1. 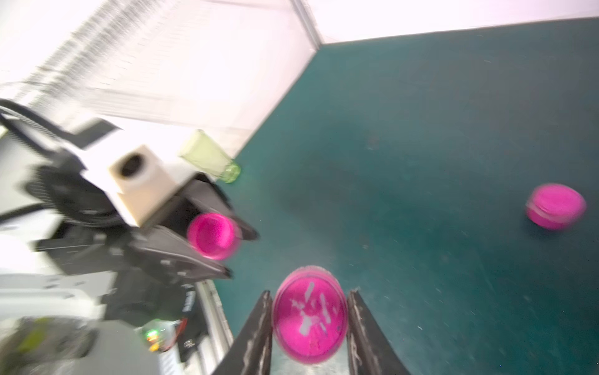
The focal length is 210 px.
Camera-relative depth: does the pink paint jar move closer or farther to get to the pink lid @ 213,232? farther
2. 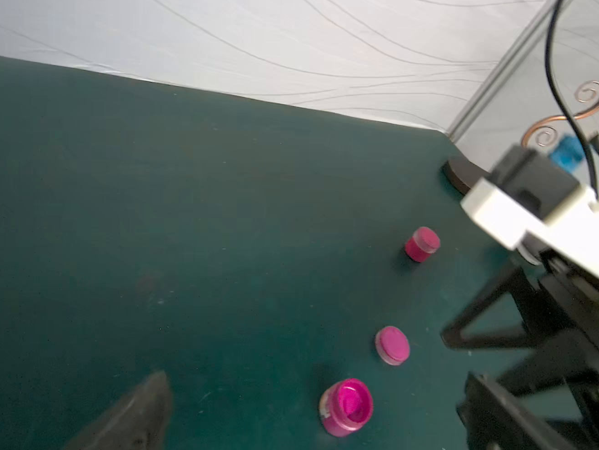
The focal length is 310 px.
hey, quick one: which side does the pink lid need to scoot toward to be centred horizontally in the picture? left
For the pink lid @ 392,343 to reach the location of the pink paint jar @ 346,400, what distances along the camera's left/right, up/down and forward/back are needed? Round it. left: 5 cm; down: 2 cm; back: 7 cm
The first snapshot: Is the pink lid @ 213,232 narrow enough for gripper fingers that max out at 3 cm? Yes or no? no
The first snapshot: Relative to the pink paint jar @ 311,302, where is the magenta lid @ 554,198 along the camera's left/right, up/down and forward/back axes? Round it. right: 25 cm; up: 3 cm; forward: 12 cm
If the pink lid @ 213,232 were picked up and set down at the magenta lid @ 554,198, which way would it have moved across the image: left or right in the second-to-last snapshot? right
